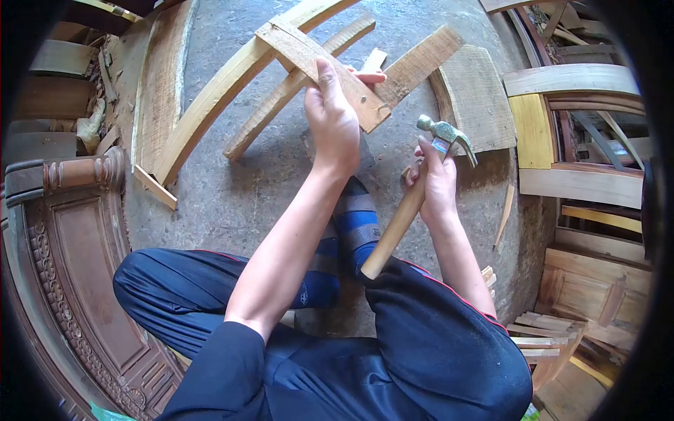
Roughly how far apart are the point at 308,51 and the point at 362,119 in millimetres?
112

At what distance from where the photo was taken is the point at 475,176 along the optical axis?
1.790ft

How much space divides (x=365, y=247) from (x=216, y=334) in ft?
1.088

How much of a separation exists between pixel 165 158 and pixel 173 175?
3.1 centimetres

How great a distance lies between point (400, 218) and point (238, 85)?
316 millimetres

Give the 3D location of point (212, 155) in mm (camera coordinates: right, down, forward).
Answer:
(-308, -144, 482)

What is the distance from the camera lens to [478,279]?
0.265 m

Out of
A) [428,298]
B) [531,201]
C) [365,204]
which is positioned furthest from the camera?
[531,201]

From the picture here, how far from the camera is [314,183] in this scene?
24.0 cm

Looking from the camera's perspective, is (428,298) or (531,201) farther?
(531,201)

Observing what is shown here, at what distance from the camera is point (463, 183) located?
0.542 metres

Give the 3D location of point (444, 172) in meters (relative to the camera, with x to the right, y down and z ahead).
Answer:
(0.168, -0.058, 0.289)

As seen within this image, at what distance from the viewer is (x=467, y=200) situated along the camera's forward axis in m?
0.555

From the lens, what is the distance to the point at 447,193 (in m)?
0.283

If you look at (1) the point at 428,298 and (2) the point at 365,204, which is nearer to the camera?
(1) the point at 428,298

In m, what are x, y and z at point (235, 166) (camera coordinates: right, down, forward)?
(-0.239, -0.110, 0.488)

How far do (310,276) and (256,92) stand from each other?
0.470 meters

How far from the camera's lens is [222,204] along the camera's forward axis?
1.661 ft

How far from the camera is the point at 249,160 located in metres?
0.496

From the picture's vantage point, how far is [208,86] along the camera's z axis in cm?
22.9

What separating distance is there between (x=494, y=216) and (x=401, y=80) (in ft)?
1.973

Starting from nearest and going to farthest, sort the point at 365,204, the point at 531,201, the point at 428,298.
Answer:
the point at 428,298, the point at 365,204, the point at 531,201
